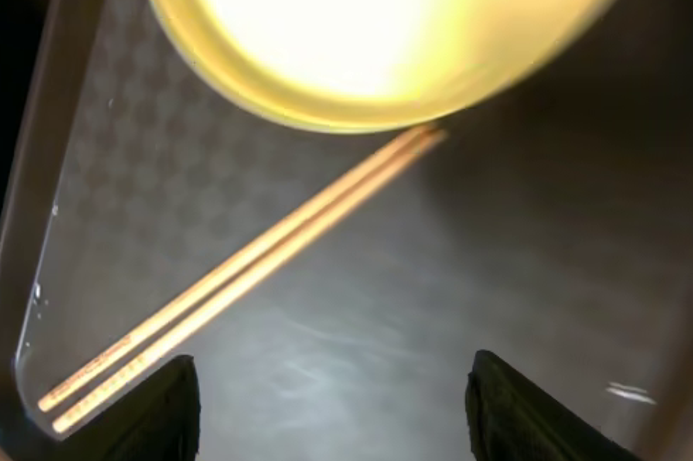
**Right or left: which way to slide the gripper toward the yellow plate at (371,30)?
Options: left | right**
right

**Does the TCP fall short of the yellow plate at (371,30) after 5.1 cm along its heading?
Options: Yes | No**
Yes

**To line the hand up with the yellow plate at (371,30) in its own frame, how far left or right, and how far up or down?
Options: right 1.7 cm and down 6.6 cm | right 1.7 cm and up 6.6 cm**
right 1.7 cm and up 6.6 cm

